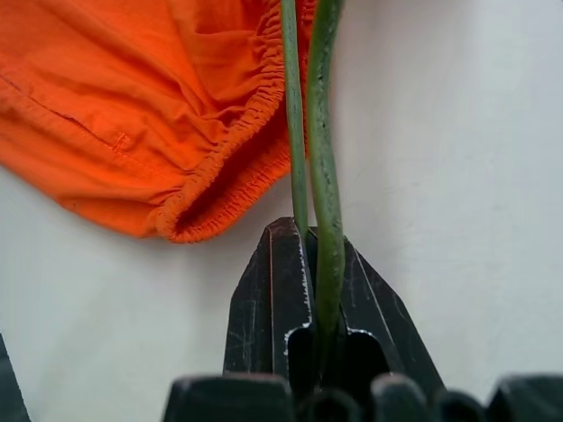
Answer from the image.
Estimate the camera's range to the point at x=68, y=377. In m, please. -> approximately 0.143 m
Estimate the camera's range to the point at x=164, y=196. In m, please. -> approximately 0.143 m
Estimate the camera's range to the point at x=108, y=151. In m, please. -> approximately 0.151 m
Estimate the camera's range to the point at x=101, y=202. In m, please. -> approximately 0.153 m
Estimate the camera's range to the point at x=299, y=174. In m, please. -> approximately 0.087 m
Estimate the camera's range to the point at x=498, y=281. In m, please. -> approximately 0.162 m
